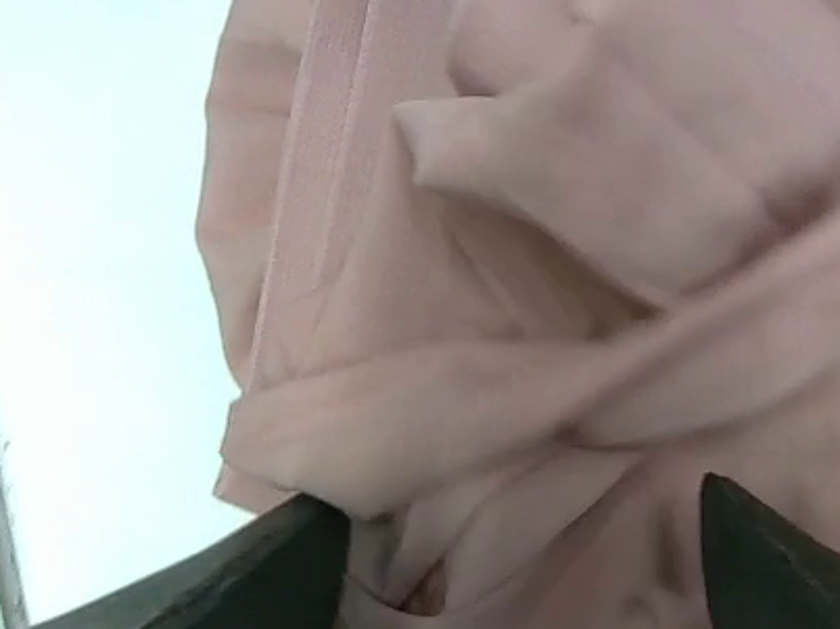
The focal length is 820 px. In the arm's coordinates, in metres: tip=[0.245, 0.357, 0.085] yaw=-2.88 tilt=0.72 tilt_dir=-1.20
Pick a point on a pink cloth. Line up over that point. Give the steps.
Pink cloth: pixel (617, 193)
Going straight down, the gripper lands at: (516, 494)
Error right in the image ≈ 0.018 m
Error up in the image ≈ 0.052 m
Image right, in the arm's axes = (cos(yaw), sin(yaw)) = (cos(-2.88), sin(-2.88)) = (-0.966, -0.259)
Image up, in the arm's axes = (-sin(yaw), cos(yaw)) = (0.259, -0.966)
Move = error right × image right + error up × image up = 0.018 × (-0.966, -0.259) + 0.052 × (0.259, -0.966) = (-0.004, -0.055) m
Target = tip + move = (0.245, 0.357) + (-0.004, -0.055) = (0.241, 0.302) m
Distance to move = √((-0.004)² + (-0.055)²) = 0.055 m
Lined up already (within 0.02 m)? 0.055 ≥ 0.02, so no
